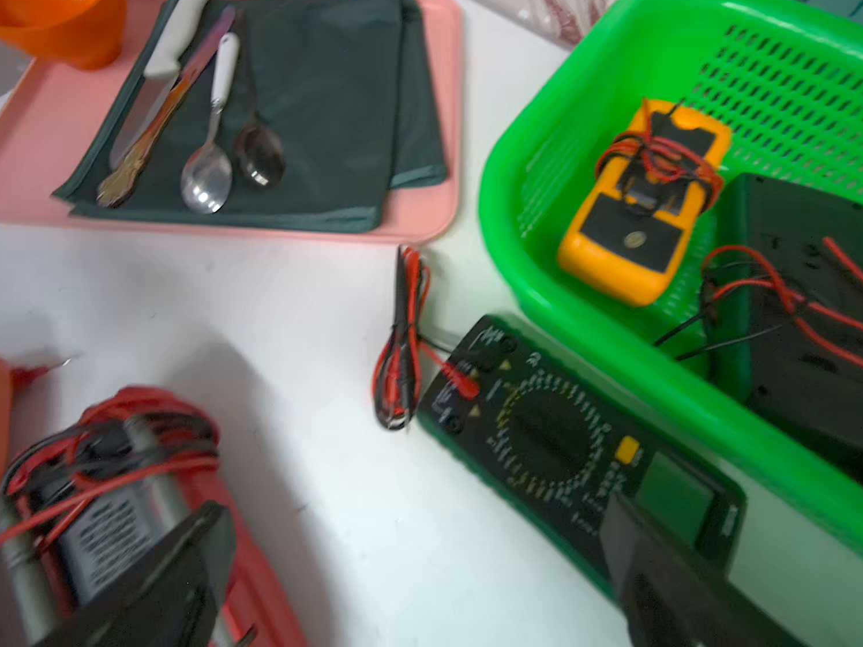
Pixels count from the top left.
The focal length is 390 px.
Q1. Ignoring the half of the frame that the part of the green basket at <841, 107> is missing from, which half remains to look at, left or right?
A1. Right.

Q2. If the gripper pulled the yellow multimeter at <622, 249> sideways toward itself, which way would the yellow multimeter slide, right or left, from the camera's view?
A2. Left.

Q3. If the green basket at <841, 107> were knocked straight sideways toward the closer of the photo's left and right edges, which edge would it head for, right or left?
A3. Right.

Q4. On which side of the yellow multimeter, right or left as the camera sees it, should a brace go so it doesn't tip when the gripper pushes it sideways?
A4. Right.

